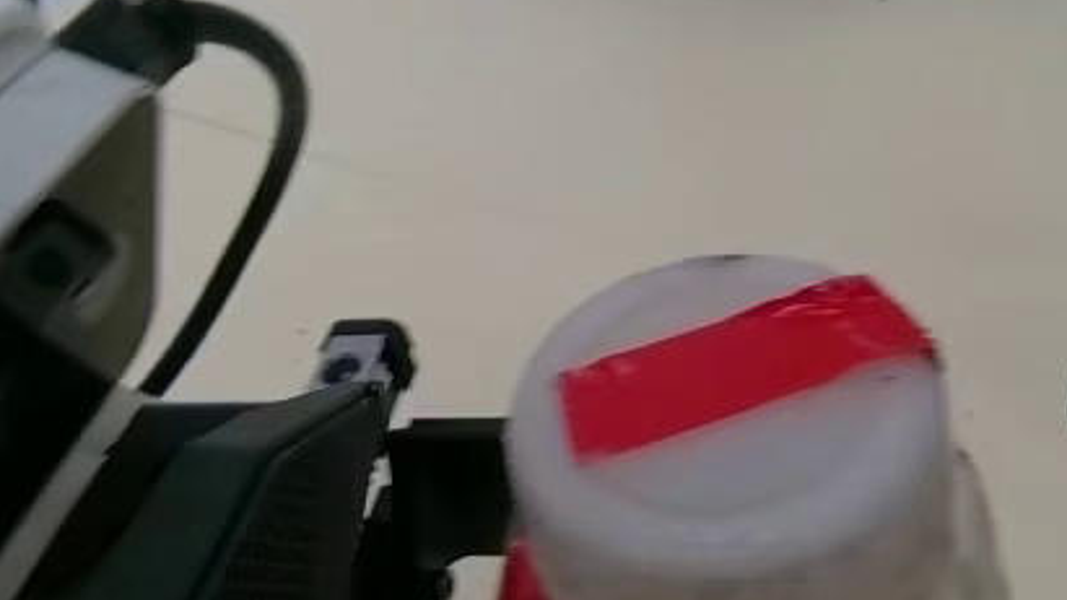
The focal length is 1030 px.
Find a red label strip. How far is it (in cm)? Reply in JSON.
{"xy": [668, 388], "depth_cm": 10.0}
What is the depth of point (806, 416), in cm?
9.6
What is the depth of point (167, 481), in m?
0.073
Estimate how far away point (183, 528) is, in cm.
6.9
